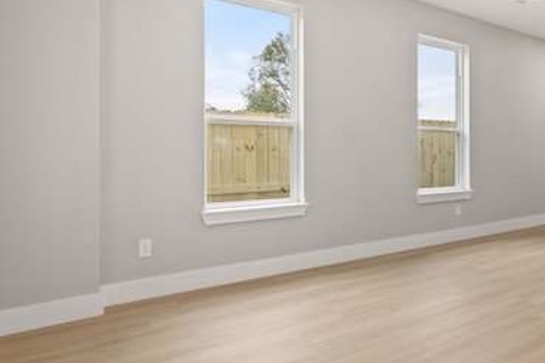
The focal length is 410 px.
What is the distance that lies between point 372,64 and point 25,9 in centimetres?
279

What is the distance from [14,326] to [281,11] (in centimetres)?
294

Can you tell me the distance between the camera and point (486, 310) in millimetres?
2555

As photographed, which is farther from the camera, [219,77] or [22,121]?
[219,77]

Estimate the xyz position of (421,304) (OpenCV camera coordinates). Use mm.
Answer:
(1025, 835, 2720)

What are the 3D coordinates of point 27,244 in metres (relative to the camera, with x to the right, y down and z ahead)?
(-1.39, 0.35, 2.65)

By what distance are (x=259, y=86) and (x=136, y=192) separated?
1316 mm

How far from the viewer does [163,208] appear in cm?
311

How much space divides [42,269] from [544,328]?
2978mm

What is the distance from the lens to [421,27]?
426 cm

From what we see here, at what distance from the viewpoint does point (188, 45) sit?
3.14 meters

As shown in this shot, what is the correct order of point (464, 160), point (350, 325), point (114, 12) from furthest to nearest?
1. point (464, 160)
2. point (114, 12)
3. point (350, 325)

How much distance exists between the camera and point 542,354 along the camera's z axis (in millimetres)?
1951

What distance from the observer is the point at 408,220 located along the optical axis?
424 centimetres

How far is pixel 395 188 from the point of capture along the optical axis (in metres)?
4.13

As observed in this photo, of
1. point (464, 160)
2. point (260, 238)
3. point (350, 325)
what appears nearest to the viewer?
point (350, 325)

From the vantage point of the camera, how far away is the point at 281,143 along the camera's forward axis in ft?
12.0

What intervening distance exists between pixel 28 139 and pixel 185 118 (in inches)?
38.0

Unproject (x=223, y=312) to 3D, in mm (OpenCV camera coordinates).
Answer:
(-290, 836, 2777)

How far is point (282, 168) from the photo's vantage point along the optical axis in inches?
145

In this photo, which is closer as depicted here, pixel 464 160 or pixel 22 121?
pixel 22 121

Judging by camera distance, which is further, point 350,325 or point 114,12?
point 114,12

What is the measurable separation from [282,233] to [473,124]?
2.84 m
